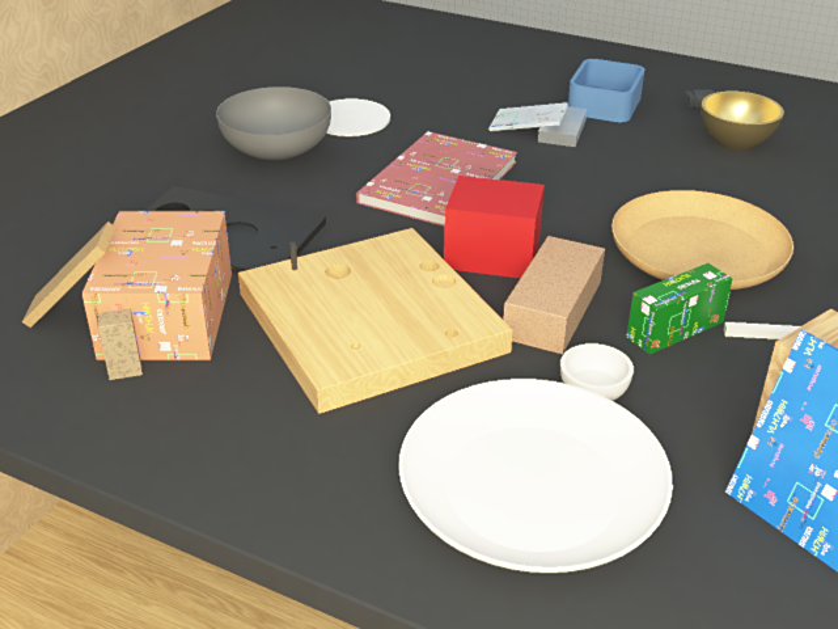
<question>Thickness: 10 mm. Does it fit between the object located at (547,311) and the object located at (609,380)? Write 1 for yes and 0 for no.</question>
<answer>1</answer>
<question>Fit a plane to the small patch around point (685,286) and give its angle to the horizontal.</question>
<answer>~0°</answer>
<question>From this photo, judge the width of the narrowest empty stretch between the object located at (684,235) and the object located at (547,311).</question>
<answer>~33 mm</answer>
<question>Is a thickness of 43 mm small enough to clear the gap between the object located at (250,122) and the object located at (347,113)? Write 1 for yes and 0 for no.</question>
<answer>0</answer>
